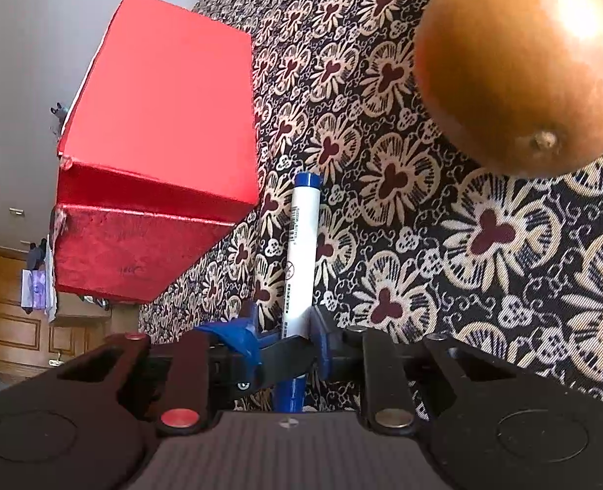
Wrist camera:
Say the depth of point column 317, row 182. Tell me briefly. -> 180 mm.
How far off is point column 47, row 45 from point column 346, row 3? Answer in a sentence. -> It's about 875 mm.
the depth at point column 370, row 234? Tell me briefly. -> Depth: 154 mm.
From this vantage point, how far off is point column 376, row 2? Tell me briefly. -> Depth: 166 mm.
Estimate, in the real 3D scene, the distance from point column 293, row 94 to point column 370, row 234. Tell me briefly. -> Estimated: 124 mm.
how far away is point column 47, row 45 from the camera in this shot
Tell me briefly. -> Maybe 645 mm.
